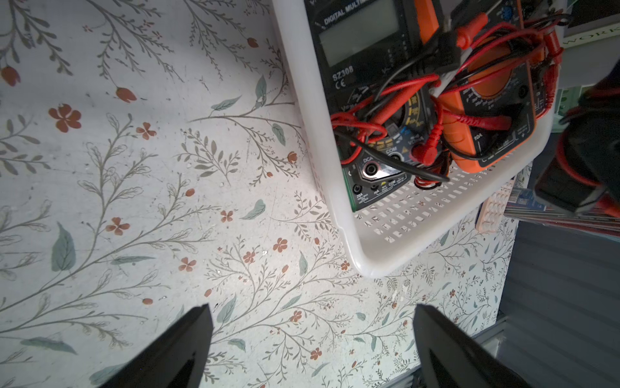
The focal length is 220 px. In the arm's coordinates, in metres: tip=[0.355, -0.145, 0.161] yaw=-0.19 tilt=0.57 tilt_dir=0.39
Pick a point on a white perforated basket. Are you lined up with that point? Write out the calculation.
White perforated basket: at (386, 232)
Spot straight below the gripper: (241, 224)
Error right in the picture: about 0.123 m
Error up in the picture: about -0.005 m
Picture right, in the arm's axes = (cos(yaw), sin(yaw)) = (cos(-0.19), sin(-0.19)) = (0.982, -0.189)
Picture up, in the arm's axes = (-sin(yaw), cos(yaw)) = (0.189, 0.982)
Move = error right * picture right + error up * picture up = 0.123 * (0.982, -0.189) + (-0.005) * (0.189, 0.982) = (0.120, -0.028) m
Target = tip + move = (0.355, -0.145) + (0.120, -0.028) = (0.475, -0.173) m
Length of the move = sqrt(0.120^2 + (-0.028)^2) = 0.123 m
Lined up (within 0.02 m)? 0.123 >= 0.02, so no
